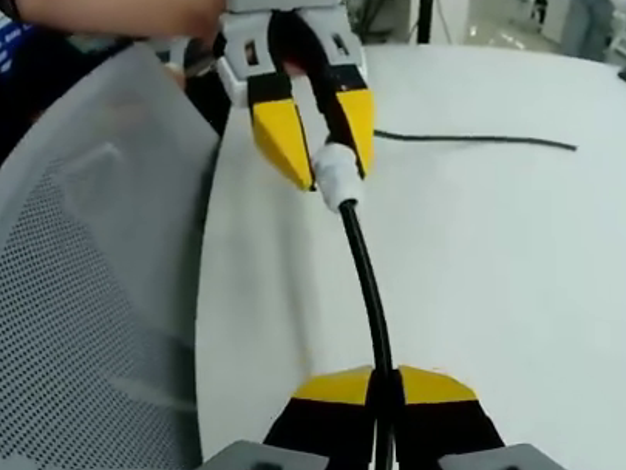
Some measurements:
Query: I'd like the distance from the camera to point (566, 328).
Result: 18.5 cm
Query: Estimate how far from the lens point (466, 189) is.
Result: 28.9 cm
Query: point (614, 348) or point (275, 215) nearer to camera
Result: point (614, 348)
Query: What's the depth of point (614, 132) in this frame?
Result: 33.4 cm
